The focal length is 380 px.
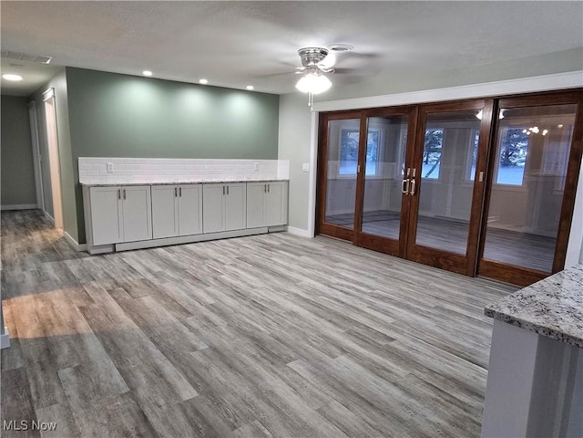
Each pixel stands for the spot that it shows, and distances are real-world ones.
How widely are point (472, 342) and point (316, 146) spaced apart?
13.5ft

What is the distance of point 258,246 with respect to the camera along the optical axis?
5.79 metres

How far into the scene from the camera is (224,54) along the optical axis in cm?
404

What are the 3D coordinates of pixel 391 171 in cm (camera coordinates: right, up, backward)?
(140, 67, -536)

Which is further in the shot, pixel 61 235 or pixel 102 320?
pixel 61 235

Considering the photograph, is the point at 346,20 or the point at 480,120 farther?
the point at 480,120

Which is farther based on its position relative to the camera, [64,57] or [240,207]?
[240,207]

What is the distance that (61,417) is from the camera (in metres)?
2.01

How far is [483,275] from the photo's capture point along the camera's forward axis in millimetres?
4461

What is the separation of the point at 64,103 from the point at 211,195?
2.32 m

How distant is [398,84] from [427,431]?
4.22 meters

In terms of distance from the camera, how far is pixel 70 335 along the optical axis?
2.89 metres

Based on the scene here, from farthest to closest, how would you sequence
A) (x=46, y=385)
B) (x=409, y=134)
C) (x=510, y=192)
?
(x=409, y=134) > (x=510, y=192) > (x=46, y=385)

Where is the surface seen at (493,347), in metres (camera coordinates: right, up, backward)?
(0.64, -0.41, -1.21)

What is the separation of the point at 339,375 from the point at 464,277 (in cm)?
269

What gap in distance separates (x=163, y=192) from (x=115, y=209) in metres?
0.68

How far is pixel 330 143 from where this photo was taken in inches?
245

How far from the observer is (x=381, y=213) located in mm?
5559

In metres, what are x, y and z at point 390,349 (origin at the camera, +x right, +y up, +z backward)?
(0.73, -0.96, -2.80)

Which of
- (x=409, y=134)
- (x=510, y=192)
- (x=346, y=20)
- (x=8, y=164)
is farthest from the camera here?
(x=8, y=164)

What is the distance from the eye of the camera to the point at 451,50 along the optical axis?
3.69m

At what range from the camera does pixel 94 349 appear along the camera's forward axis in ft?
8.86

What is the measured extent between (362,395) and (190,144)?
487cm
